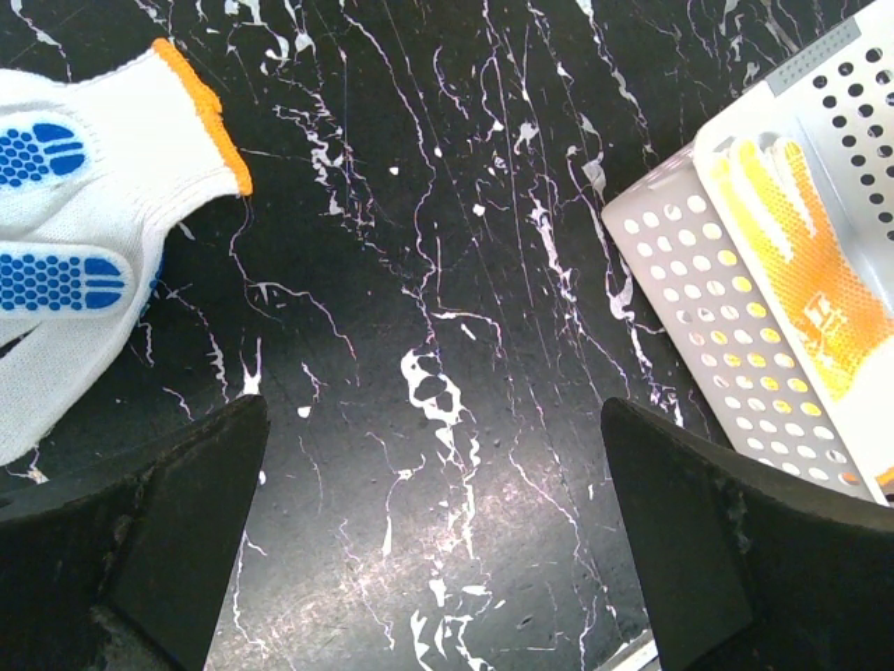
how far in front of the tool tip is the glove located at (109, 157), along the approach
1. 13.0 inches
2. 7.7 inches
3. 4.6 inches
3.
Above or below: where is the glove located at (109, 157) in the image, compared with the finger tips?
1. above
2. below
1.
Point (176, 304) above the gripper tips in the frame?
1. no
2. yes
2.
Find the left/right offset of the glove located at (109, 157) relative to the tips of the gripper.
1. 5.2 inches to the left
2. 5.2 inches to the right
1.
